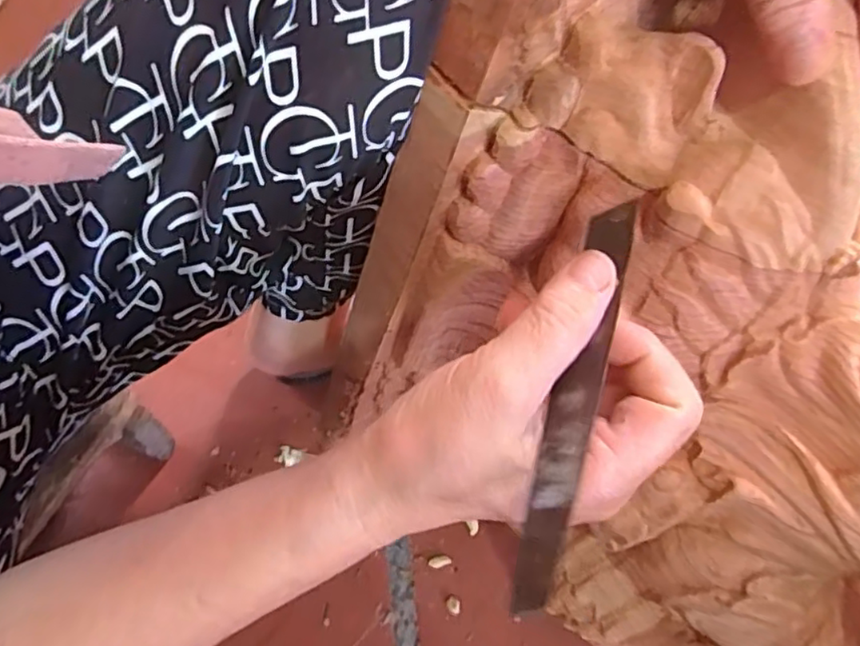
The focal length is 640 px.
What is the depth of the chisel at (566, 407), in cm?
20.1
